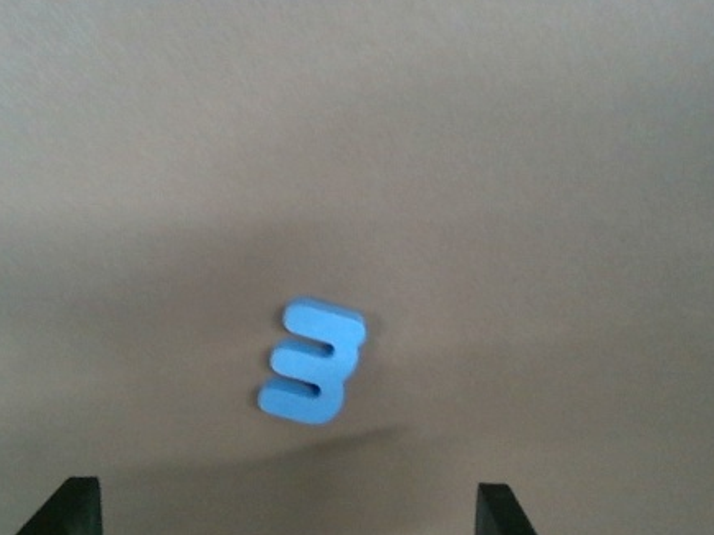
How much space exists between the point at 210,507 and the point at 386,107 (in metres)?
0.136

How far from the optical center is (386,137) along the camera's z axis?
6.79 inches

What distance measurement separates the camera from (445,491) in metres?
0.206

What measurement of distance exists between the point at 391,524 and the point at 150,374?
9.2 centimetres

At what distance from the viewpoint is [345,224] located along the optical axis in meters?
0.179

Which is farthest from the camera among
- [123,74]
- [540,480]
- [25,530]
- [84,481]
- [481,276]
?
[540,480]

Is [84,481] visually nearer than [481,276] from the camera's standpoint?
Yes

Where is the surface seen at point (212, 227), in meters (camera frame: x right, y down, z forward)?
(-0.040, -0.011, 0.177)

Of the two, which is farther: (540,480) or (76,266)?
(540,480)

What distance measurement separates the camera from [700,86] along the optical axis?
17.4 cm

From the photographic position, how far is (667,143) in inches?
6.99

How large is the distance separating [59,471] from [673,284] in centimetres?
19.6

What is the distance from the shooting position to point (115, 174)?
0.560 ft

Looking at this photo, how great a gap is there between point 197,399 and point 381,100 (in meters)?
0.103

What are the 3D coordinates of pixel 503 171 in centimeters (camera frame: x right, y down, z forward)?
(4.0, -2.6, 17.7)

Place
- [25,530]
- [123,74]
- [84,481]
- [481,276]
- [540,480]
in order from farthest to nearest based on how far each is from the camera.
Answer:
[540,480] > [481,276] > [123,74] > [84,481] > [25,530]

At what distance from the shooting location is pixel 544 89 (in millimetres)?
171

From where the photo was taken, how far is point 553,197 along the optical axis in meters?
0.180

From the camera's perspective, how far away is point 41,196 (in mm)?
171

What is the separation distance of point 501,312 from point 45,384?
5.44 inches

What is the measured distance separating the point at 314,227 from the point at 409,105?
0.137 feet

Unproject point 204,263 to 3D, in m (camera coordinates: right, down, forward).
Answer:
(-0.043, -0.001, 0.179)

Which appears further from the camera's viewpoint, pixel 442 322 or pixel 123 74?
pixel 442 322
